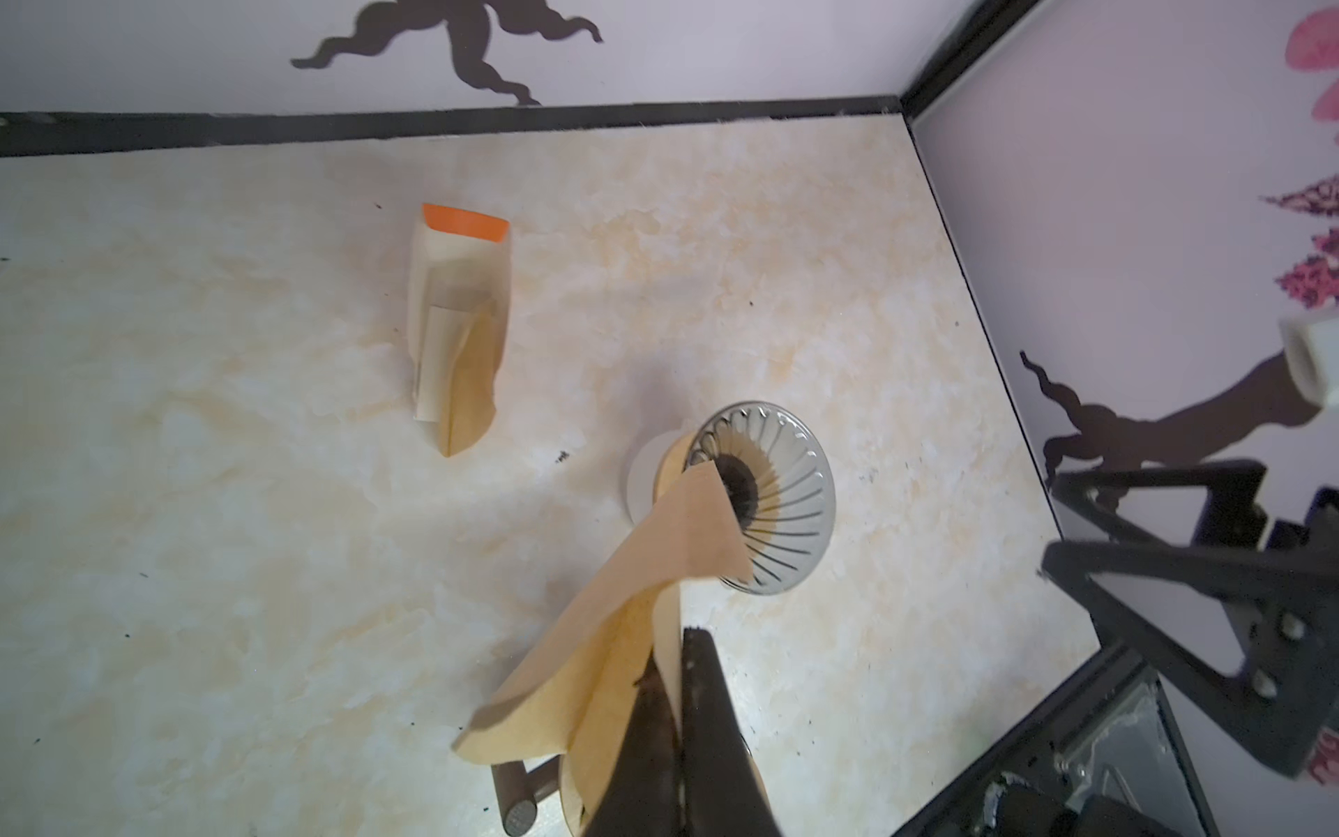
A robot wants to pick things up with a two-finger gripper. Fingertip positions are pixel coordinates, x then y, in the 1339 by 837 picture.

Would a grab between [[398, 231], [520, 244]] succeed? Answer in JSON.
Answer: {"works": false, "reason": "off_balance"}

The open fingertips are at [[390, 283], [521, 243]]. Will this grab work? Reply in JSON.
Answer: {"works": true}

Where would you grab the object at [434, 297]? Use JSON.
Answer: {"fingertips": [[387, 328], [519, 354]]}

